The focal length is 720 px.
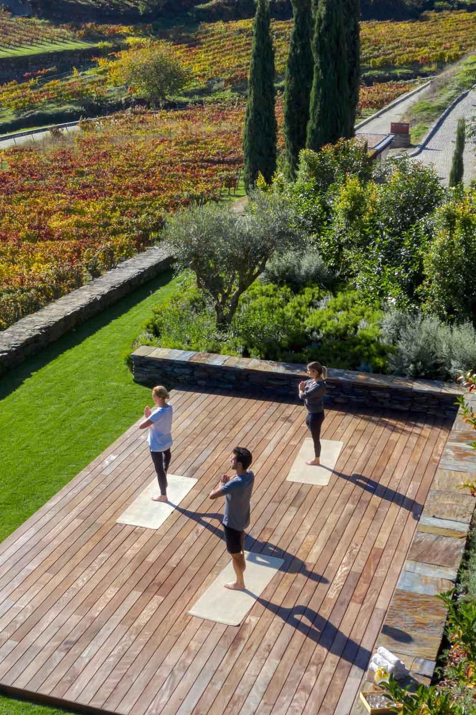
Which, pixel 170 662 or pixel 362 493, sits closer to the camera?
pixel 170 662

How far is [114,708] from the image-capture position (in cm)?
609

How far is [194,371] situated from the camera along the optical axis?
12.2 metres

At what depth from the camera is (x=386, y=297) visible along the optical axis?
13913 millimetres

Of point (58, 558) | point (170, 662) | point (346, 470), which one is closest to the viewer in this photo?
point (170, 662)

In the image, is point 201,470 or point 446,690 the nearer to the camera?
point 446,690

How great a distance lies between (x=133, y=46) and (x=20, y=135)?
32684mm

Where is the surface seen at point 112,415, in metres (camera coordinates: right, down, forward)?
(-2.03, 0.92, 11.56)

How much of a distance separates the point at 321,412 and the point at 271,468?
3.62ft

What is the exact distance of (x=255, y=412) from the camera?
37.4 feet

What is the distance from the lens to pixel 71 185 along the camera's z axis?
28.4 m

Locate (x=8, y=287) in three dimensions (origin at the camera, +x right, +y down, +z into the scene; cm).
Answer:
(-540, -166, 1693)

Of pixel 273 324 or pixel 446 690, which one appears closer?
pixel 446 690

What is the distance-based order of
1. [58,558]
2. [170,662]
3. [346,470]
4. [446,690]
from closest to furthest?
[446,690] → [170,662] → [58,558] → [346,470]

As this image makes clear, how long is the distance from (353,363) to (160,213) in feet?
40.4

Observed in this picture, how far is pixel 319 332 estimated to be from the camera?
13108mm

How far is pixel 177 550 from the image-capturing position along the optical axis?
8165mm

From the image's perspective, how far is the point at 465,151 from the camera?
36.6 m

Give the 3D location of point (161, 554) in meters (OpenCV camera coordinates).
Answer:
(-0.87, 2.22, 8.11)

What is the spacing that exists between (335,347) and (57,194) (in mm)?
17939

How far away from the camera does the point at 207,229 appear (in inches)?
501

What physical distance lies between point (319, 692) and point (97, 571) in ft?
9.41

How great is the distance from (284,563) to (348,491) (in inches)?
66.0
